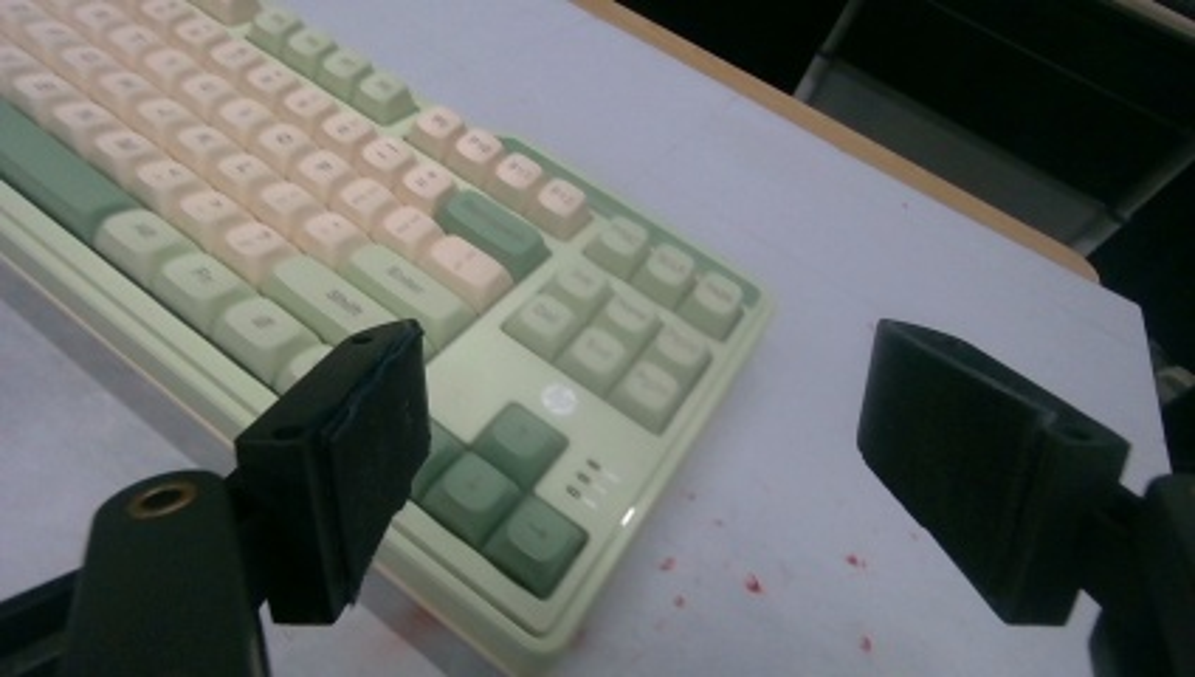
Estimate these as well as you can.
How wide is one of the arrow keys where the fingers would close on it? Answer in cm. 1.6cm
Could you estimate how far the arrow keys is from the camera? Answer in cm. 14.8cm
